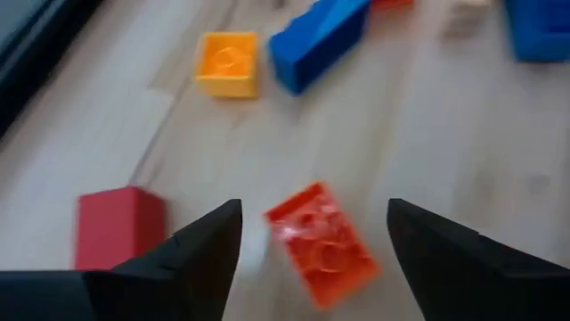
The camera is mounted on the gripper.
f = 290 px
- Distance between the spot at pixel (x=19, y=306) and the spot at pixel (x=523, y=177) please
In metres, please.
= 0.20
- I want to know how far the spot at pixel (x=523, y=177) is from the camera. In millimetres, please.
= 155
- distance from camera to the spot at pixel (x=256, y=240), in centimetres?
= 15
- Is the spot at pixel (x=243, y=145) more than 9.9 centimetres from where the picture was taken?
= yes
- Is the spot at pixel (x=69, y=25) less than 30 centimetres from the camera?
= yes
